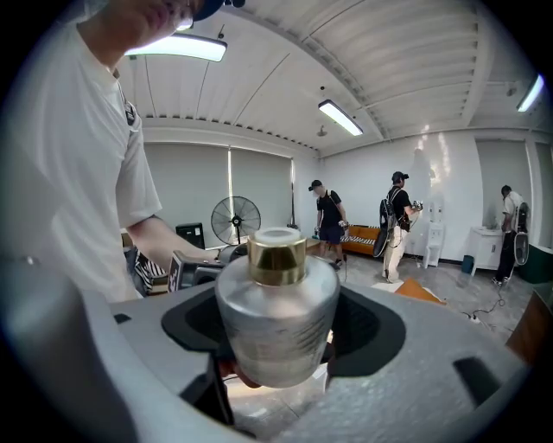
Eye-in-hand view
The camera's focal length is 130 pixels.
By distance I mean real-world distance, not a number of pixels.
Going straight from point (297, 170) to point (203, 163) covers 2.43m.
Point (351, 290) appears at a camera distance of 0.07m.
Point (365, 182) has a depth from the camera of 2.97m.
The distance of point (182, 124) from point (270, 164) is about 2.15m.
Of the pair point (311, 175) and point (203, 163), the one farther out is point (311, 175).
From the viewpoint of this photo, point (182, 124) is 1.73m away.
